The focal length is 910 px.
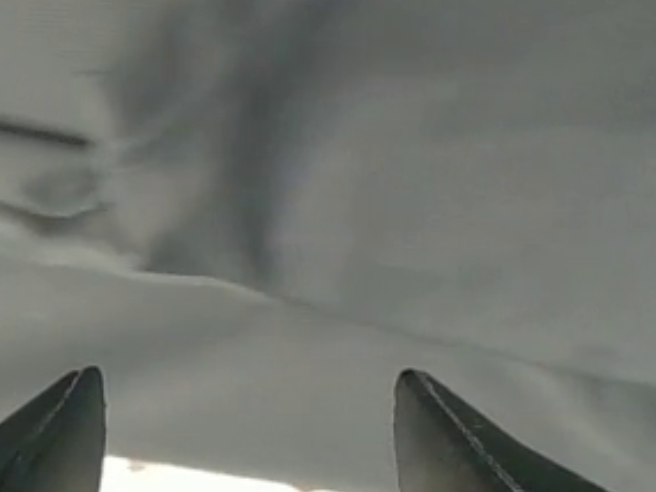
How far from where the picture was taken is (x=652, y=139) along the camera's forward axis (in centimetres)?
18.8

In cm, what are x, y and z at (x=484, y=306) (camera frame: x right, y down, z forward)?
(3.7, 1.5, 22.1)

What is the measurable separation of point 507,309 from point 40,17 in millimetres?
126

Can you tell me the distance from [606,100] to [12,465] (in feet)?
0.448

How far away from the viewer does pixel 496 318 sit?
0.729 feet

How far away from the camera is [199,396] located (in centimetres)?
25.8

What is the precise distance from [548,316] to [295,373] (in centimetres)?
6.9

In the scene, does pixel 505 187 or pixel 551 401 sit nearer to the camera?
pixel 505 187

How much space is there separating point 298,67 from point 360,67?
0.013m

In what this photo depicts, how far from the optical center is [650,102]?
184 millimetres

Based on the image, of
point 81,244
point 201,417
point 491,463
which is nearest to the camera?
point 491,463

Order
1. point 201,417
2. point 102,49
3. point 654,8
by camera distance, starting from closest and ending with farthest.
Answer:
1. point 654,8
2. point 102,49
3. point 201,417

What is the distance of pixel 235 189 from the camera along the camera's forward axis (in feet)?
0.695

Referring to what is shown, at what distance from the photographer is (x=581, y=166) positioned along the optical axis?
19.4 cm

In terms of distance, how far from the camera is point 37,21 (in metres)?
0.194

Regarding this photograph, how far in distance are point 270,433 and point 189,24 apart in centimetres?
12.5

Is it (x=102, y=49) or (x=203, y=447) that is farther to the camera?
(x=203, y=447)

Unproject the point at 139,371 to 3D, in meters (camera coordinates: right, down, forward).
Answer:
(-0.054, 0.036, 0.256)

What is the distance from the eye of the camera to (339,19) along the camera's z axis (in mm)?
184

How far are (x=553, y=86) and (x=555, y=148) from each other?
1.4cm

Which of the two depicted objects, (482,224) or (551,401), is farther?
(551,401)

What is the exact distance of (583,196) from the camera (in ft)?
0.651

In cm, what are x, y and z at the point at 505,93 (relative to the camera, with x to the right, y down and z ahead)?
(3.5, -3.1, 18.7)
